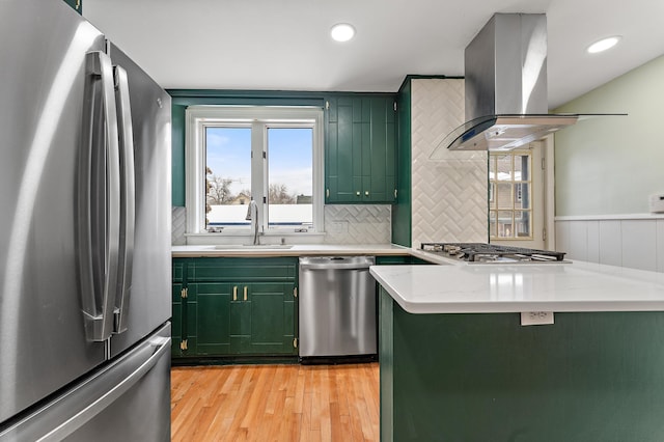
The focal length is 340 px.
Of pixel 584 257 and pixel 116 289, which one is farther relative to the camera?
pixel 584 257

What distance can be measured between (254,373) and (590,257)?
10.3 feet

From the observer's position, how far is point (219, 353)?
8.87 ft

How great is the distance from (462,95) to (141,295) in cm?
282

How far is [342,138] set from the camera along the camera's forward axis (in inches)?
127

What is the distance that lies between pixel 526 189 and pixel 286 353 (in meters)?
3.02

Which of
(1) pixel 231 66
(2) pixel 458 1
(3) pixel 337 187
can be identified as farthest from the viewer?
(3) pixel 337 187

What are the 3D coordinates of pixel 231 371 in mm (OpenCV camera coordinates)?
(-775, 1169, 2607)

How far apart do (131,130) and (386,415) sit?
1.27 m

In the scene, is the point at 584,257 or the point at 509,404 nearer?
the point at 509,404

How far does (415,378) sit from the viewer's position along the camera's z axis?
109cm

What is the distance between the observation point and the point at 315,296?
2719 mm

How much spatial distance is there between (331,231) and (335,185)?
540 millimetres

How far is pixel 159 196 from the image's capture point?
1274 mm

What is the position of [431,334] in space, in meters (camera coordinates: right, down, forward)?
(0.33, 0.37, 1.11)

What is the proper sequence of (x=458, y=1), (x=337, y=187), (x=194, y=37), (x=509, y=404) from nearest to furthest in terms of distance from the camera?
1. (x=509, y=404)
2. (x=458, y=1)
3. (x=194, y=37)
4. (x=337, y=187)

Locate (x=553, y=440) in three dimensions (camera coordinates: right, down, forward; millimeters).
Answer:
(701, 695, 1066)

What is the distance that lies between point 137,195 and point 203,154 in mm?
2538

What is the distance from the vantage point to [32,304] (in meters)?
0.72

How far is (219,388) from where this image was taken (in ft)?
7.63

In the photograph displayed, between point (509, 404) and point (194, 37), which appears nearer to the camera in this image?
point (509, 404)

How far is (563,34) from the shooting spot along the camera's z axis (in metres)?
2.22

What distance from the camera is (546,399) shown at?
1.07 meters
